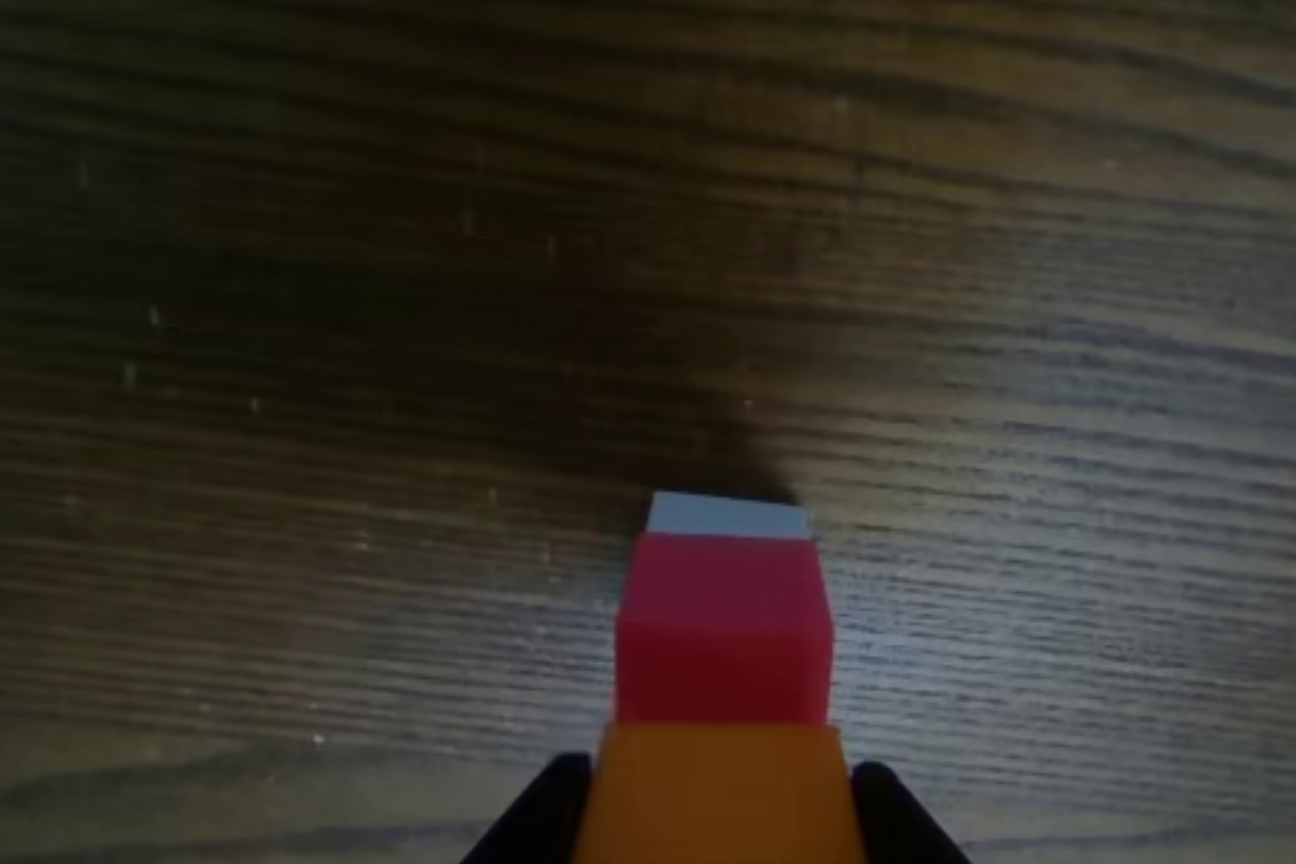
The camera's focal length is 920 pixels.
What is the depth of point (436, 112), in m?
0.14
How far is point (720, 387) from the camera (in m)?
0.15
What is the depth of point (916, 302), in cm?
14.7
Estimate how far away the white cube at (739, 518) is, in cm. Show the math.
Physical span ≈ 2.6 cm
Opposite edges: (653, 511), (809, 525)
Span in pixels = √((809 − 653)² + (525 − 511)²) = 157 px
Distance = focal length × physical span / span in pixels = 920 × 2.6 / 157 = 15.2 cm
